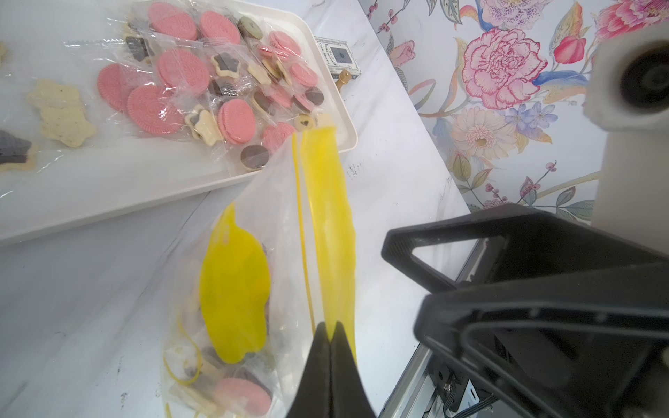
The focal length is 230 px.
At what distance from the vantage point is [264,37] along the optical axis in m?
0.324

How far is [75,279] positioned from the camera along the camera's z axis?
172 millimetres

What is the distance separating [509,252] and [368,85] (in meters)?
0.427

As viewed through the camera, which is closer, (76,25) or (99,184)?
(99,184)

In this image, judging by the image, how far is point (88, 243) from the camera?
0.181 m

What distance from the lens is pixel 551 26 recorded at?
1.370ft

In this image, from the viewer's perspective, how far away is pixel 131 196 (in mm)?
201

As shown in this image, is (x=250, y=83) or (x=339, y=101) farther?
(x=339, y=101)

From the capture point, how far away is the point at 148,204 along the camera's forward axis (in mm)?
204

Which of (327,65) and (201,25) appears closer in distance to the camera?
(201,25)

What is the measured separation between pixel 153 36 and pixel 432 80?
0.566 metres

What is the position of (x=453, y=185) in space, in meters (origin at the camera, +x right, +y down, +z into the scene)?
(0.282, -0.039, 0.541)

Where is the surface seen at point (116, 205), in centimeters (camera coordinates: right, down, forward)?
(-17.8, 0.1, 19.3)

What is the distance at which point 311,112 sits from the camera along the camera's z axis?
332mm

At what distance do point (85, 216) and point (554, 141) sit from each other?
70.4cm

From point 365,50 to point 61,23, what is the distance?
454 millimetres

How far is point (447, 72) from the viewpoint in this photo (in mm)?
551

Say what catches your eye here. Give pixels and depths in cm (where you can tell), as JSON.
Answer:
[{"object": "cream rectangular plastic tray", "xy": [109, 173], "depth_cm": 19.6}, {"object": "clear plastic ziploc bag", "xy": [274, 218]}]
